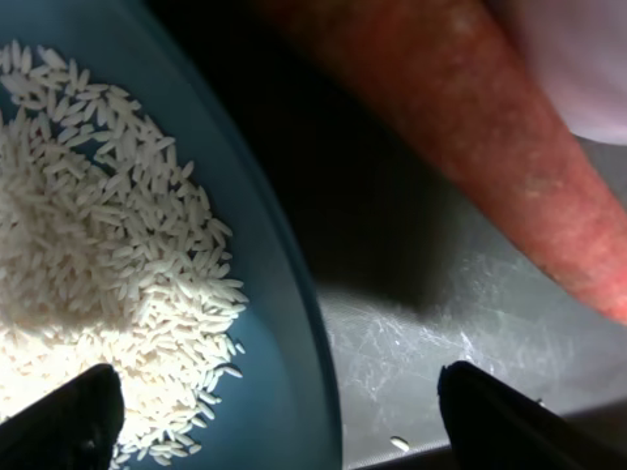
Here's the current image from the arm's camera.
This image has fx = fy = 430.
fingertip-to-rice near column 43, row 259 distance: 6.7 cm.
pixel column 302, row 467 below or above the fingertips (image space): Below.
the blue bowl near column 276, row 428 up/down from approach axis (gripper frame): Down: 3.0 cm.
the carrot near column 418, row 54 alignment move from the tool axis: Right: 2.4 cm; up: 6.9 cm.
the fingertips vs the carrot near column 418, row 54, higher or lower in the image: Lower.
